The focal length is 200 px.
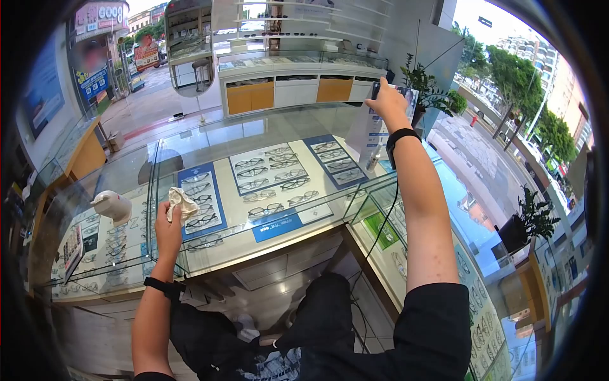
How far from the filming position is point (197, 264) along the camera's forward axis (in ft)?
1.90

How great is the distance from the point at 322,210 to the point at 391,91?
511 millimetres

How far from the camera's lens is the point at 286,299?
1121 mm

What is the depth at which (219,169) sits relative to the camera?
844 mm

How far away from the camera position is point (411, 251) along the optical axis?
27.3 cm

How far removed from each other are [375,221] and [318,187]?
28.4 centimetres

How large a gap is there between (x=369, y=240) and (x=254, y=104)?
7.010 feet

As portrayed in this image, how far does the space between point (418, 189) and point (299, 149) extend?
754 millimetres

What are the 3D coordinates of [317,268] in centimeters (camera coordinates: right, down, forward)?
(9.7, 50.0, 127.8)

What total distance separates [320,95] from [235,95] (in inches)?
47.10

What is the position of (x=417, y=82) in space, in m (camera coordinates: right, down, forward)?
(1.420, -1.397, 1.800)

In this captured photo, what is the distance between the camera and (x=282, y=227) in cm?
71.4

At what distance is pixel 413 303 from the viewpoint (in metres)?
0.21

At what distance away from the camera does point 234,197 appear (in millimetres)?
768

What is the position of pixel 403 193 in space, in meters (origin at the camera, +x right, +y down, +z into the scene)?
(0.191, -0.004, 0.335)

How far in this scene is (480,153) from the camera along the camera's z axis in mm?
3717

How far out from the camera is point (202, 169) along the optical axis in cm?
83.7
